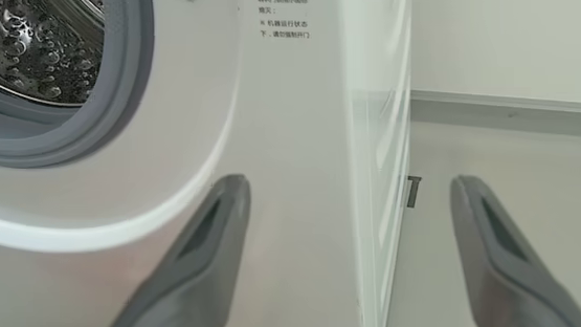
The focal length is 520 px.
Operator: From the viewpoint of this shot, is the spot at (297,267) under 57cm away?
Robot: Yep.
Operator: What's the length of the vector from the spot at (388,326) to the spot at (3,275), in centimetres? Tell me briefly.
Robot: About 41.9cm.
Operator: I'm wondering how far the spot at (299,99) is from the spot at (297,267). Report lengths in centimetres. Tell me briefly.
Robot: Around 14.5cm, point to point.
Operator: depth of the spot at (90,124)
Report lengths in centimetres. Tell me briefly.
Robot: Estimated at 38.3cm.
Operator: Tell me how far into the scene the spot at (388,326) sits, measured from the camera. Report lengths in centimetres. Tell me briefly.
Robot: Approximately 62.0cm.
Operator: hey which is further back, the spot at (299,99) or the spot at (223,227)
Tell me briefly.
Robot: It would be the spot at (299,99).
